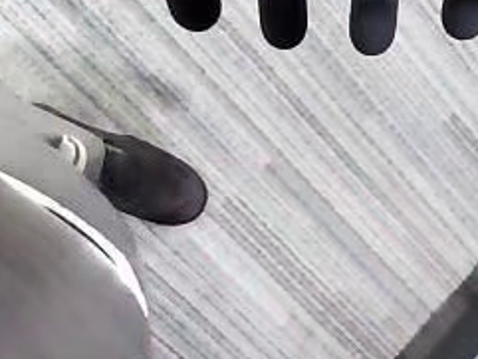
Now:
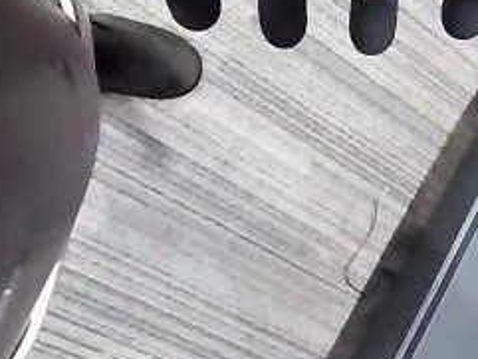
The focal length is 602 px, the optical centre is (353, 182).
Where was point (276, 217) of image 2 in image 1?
out of view
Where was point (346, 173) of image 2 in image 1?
[322, 331]
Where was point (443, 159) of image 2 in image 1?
[422, 338]
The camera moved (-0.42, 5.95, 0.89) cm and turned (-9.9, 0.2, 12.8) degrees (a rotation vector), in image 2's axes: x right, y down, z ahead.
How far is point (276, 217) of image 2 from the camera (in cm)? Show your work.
Match in image 1: out of view, so can't triangulate
Estimated depth ≈ 61.5 cm
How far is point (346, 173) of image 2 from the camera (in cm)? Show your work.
Match in image 1: (322, 331)
Lens distortion: small
With the camera's turn undone = (322, 331) rotated by (9.9, -0.2, -12.8) degrees = (342, 228)
Parallax in y = 228 - 173 = 55 px
Pixels from centre = 228 - 182 = 46 px
Depth = (focal length · move down - pixels from centre · move ahead) / parallax = (602 · 5.95 - 46 · 0.89) / 55 = (3581.9 - 40.94) / 55 = 3540.96 / 55 = 64.4 cm
